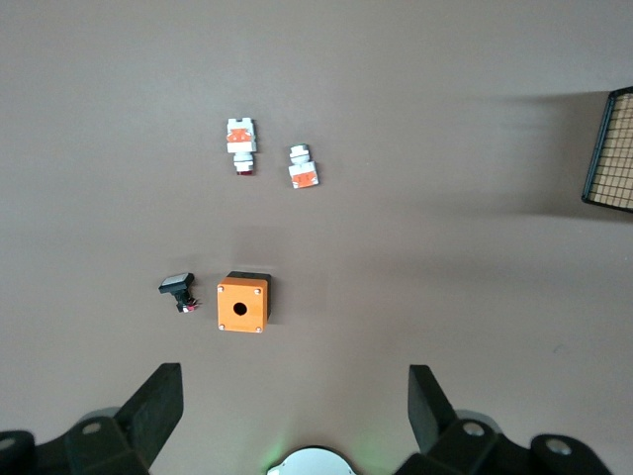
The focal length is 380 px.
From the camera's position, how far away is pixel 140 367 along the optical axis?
705 mm

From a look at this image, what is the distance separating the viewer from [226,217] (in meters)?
0.622

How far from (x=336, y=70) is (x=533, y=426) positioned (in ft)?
2.240

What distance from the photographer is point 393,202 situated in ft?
1.951

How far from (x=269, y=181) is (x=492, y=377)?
50.0 cm

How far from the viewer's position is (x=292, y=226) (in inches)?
24.29

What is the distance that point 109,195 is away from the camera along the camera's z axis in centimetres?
62.8

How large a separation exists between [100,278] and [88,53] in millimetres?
362

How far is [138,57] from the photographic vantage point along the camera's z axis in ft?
1.876

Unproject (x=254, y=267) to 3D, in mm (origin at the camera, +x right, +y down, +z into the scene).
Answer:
(-108, 43, 639)

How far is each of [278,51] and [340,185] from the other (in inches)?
8.44

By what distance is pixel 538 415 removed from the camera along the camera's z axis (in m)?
0.664

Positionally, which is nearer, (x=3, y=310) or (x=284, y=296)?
(x=284, y=296)

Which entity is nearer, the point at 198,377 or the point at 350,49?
the point at 350,49

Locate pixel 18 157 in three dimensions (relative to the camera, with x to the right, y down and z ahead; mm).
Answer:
(-495, -138, 624)

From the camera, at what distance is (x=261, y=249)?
63.1 cm

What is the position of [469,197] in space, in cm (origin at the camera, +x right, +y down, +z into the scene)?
(22.9, -6.8, 58.4)

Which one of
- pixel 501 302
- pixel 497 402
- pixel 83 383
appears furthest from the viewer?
pixel 83 383

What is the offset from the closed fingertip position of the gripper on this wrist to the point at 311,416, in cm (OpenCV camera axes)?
(-0.5, 25.8, 53.7)

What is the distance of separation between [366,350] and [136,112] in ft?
1.763

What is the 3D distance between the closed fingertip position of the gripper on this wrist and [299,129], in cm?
47.6

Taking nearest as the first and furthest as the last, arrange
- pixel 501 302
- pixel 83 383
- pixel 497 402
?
pixel 501 302
pixel 497 402
pixel 83 383

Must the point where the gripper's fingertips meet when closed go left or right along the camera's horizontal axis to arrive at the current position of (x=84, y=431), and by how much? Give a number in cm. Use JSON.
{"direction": "left", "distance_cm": 5.4}

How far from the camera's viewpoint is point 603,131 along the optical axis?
54.1 cm

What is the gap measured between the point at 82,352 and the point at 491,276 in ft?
2.418

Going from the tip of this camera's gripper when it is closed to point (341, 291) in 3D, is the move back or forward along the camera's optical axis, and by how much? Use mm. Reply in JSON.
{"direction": "forward", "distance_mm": 473}

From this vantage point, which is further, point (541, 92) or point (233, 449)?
point (233, 449)
